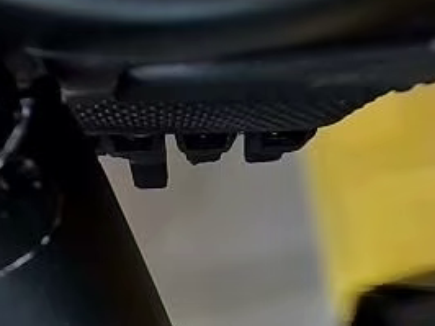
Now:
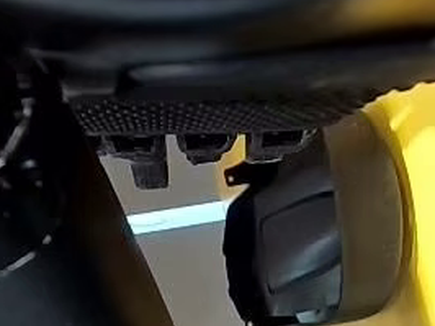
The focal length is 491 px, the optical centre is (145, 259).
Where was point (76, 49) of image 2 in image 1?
on the gripper
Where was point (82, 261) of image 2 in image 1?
on the gripper
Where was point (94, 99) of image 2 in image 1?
on the gripper
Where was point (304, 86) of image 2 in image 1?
on the gripper
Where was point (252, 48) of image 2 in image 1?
on the gripper
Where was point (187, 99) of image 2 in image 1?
on the gripper
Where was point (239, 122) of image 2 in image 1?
on the gripper
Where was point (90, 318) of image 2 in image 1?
on the gripper
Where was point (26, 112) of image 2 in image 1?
on the gripper
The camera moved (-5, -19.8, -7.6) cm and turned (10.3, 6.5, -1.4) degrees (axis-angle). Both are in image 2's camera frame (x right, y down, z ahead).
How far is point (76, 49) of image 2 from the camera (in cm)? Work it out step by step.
Match in image 1: it moves with the camera, so can't triangulate
Estimated depth ≈ 5.7 cm
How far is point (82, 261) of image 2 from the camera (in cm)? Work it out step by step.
Match in image 1: it moves with the camera, so can't triangulate
Estimated depth ≈ 6.5 cm
